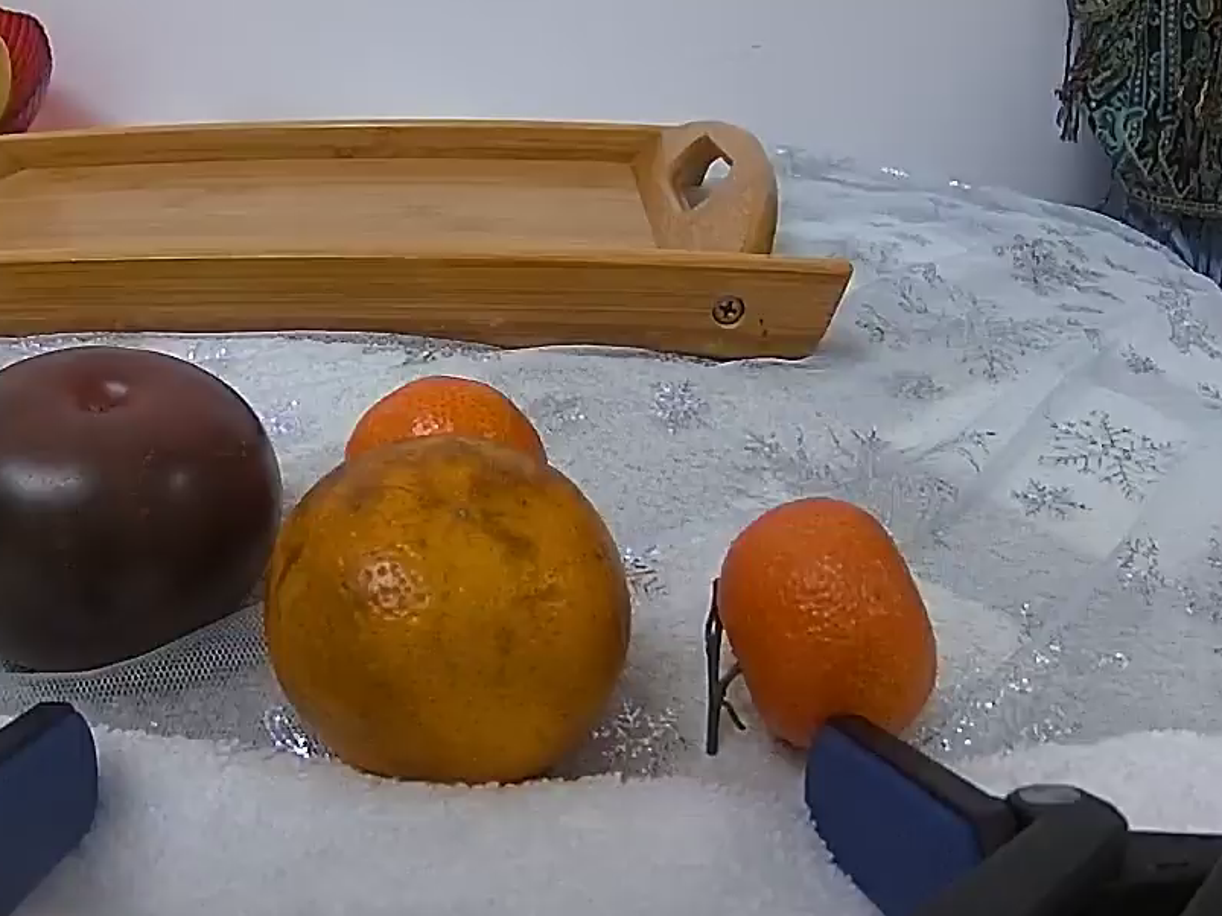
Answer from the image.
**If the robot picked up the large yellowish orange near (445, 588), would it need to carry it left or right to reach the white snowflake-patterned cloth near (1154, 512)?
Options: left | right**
right

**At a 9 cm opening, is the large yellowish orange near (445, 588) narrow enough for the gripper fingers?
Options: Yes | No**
Yes

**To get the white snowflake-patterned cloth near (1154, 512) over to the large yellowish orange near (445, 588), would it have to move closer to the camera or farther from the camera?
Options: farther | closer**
closer

